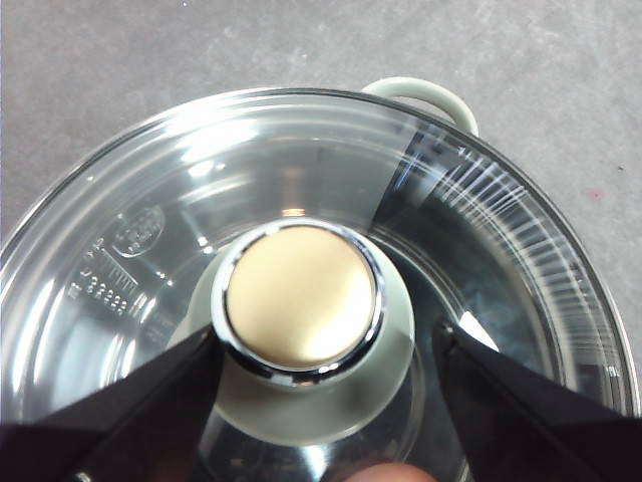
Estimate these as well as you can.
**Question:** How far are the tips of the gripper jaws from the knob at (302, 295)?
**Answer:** 1.8 cm, roughly.

